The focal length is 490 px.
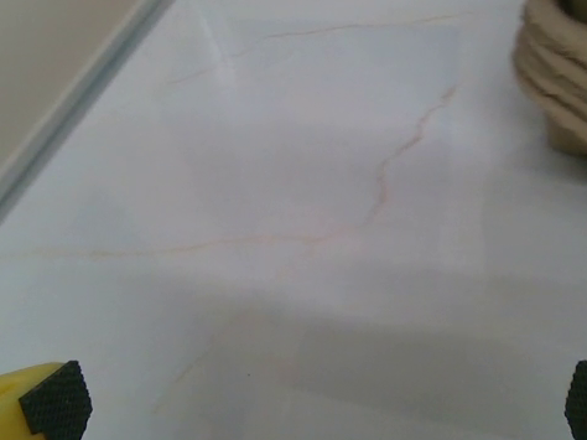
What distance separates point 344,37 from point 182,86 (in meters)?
0.100

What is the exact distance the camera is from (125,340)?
0.635 feet

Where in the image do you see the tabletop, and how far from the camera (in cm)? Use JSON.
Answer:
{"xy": [290, 156], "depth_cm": 23.5}

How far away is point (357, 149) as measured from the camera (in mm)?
229

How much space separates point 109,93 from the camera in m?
0.296

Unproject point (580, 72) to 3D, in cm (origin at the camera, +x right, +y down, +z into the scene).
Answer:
(9.1, -4.7, 14.7)

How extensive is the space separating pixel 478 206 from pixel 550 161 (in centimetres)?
4.0

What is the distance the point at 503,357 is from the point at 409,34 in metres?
0.192

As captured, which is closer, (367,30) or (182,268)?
(182,268)

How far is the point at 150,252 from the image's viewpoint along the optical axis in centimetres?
21.7

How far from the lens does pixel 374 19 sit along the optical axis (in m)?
0.292

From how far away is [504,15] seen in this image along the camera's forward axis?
10.65 inches

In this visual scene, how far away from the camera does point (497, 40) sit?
0.258 meters

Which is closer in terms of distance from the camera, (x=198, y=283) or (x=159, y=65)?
(x=198, y=283)

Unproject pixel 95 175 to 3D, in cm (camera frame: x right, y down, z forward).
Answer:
(-10.1, -2.3, 25.4)

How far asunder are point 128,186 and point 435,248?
150 millimetres

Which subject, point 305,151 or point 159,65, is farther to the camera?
point 159,65

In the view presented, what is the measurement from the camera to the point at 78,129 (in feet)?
0.917
